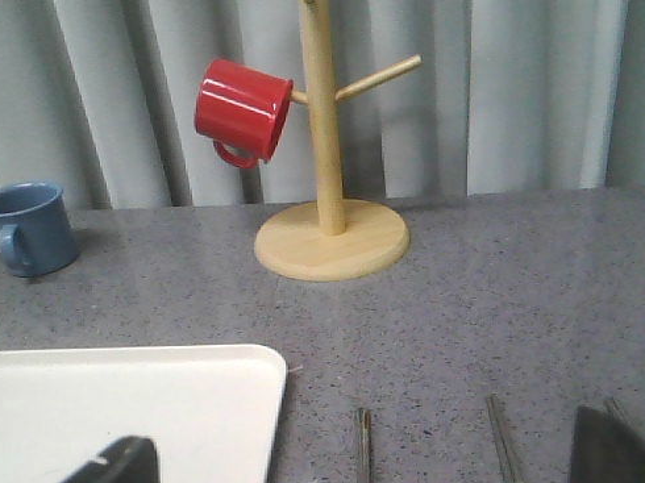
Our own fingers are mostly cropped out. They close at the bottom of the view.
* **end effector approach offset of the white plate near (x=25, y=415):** 11.2 inches
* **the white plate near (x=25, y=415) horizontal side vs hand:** left
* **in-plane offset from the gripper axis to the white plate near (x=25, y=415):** 9.0 inches left / 6.1 inches down
